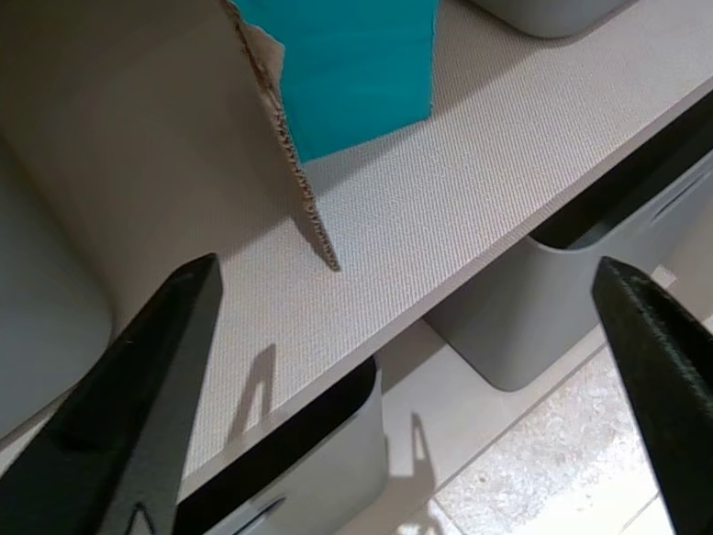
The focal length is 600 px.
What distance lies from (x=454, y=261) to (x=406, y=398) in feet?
1.339

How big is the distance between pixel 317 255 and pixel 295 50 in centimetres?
8.7

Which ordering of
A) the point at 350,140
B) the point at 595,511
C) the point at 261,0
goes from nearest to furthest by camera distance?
1. the point at 261,0
2. the point at 350,140
3. the point at 595,511

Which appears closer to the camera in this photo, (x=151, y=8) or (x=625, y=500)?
(x=151, y=8)

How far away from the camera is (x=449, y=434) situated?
634mm

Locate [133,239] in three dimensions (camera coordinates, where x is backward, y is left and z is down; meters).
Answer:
(-0.282, 0.105, -0.013)

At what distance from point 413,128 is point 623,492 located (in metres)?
0.495

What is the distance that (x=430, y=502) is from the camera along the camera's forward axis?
24.23 inches

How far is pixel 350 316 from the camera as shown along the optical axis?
25.8 cm

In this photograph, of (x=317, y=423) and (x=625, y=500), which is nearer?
(x=317, y=423)

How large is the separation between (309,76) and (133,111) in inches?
5.15

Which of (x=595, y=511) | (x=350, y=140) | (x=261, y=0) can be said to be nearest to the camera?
(x=261, y=0)

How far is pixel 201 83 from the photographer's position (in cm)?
33.7

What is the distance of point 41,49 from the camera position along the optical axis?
36.5 cm

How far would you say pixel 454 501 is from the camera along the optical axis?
2.011 ft

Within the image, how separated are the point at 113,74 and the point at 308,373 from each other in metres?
0.220

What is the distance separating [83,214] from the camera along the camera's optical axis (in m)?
0.292

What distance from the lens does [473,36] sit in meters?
0.321

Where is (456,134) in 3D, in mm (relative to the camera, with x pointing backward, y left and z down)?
(-299, -49, -66)

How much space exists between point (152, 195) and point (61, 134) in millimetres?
73

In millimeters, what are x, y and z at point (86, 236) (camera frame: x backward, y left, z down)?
(-284, 129, -15)

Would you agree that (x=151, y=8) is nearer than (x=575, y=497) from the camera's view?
Yes

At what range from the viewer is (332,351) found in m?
0.251
